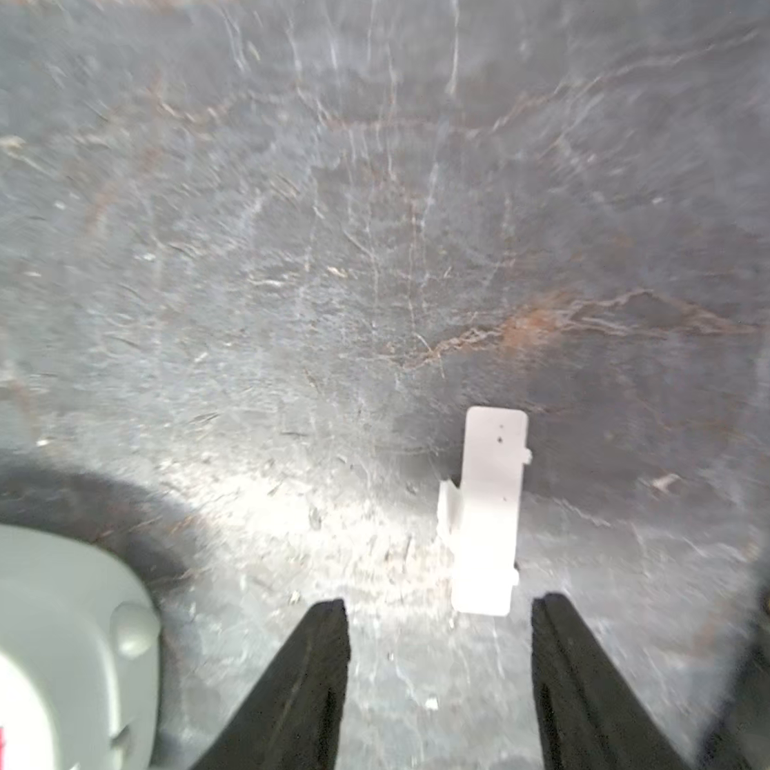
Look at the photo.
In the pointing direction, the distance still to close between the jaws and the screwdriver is 0.7 centimeters.
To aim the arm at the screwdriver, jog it 8.5 centimeters to the right and 5.2 centimeters down.
